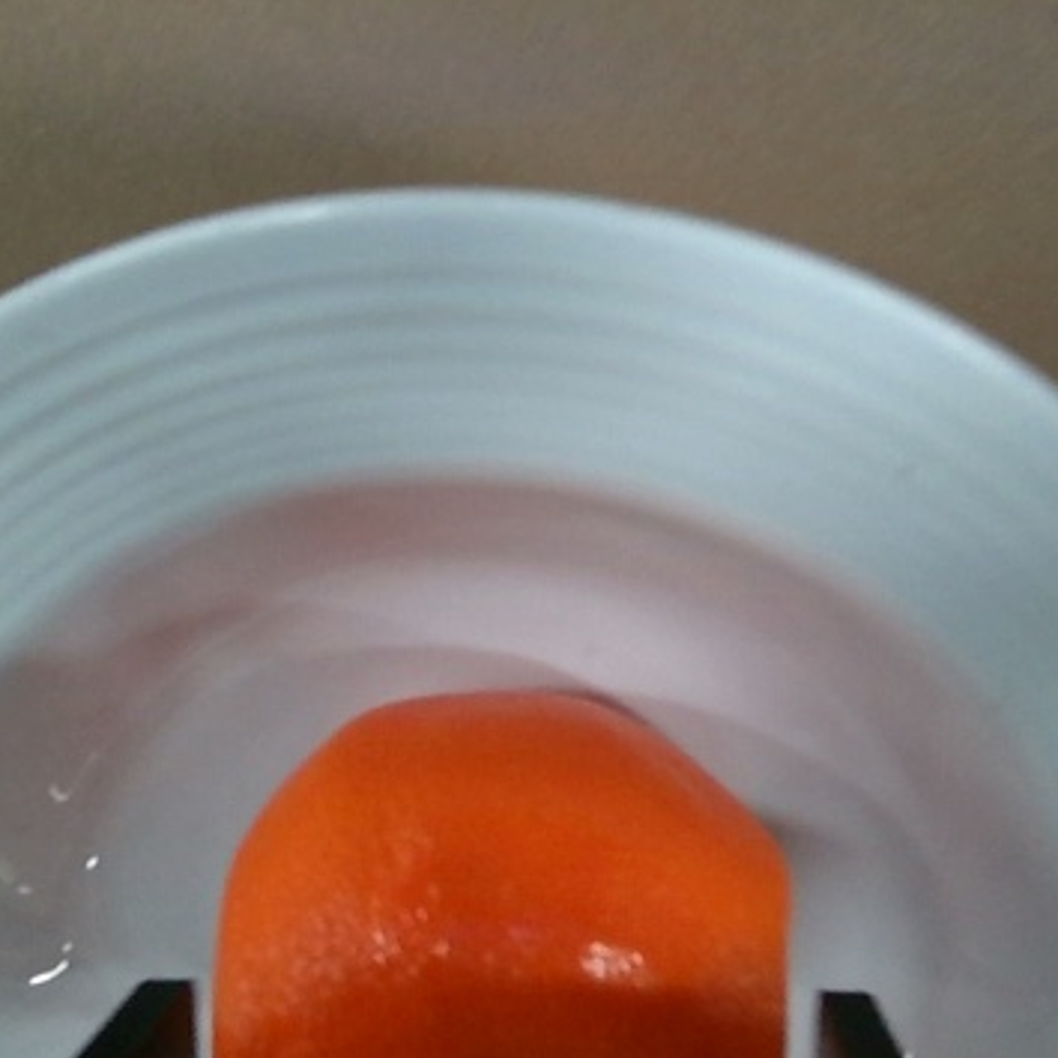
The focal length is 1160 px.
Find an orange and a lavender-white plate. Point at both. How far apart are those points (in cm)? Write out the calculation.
Orange: at (497, 987), depth ≈ 12.3 cm
Lavender-white plate: at (515, 315), depth ≈ 12.9 cm
Offset in the image plane ≈ 7.3 cm
Depth offset = 12.9 − 12.3 = 0.6 cm
Straight-line distance = √(offset in the image plane² + depth offset²) = √(7.3² + 0.6²) = 7.3 cm
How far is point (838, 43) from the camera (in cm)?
13.2
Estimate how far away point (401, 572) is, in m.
0.156
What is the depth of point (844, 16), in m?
0.131
